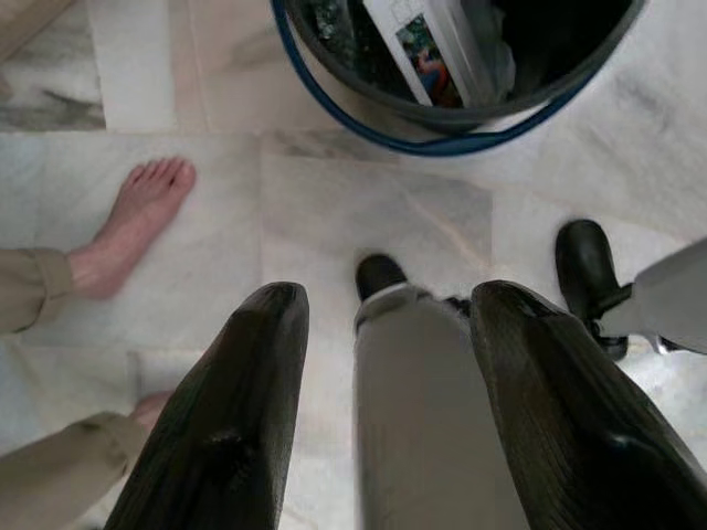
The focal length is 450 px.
Distance of the surface at (573, 366) from the lens (mm)? Just the number.

65

how far is it the surface at (155, 240) to the surface at (127, 49)
I need it in mm. Just the number.

285

What's the depth to the surface at (155, 240) (mm)? Just the number.

671

